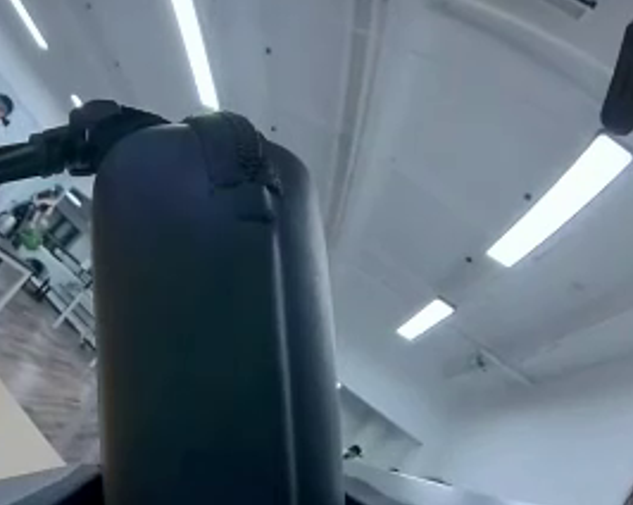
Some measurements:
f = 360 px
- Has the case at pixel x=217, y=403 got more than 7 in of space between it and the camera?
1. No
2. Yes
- 1
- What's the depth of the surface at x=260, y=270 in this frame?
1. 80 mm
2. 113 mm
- 1
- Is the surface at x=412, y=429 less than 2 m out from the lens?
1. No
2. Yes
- 1
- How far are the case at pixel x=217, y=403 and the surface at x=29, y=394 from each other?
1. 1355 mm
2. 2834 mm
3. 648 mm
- 2
